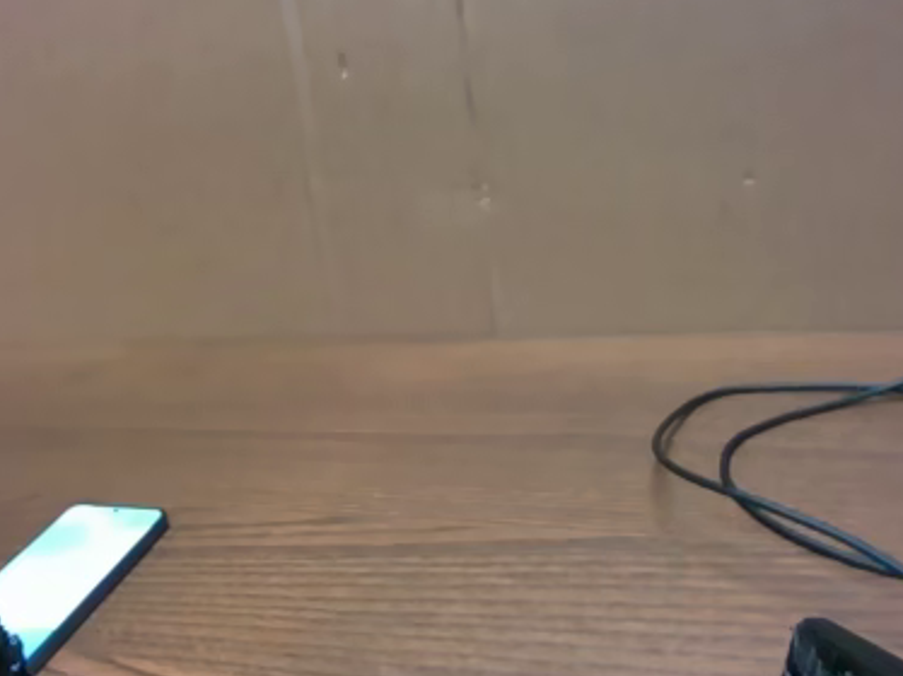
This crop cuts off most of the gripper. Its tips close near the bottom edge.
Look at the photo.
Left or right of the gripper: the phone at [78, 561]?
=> Left, as far as I can tell.
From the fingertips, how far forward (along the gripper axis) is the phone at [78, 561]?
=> 28.2 centimeters or so.
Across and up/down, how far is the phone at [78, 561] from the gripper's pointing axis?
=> Move the gripper 18.7 centimeters left and 21.0 centimeters down.
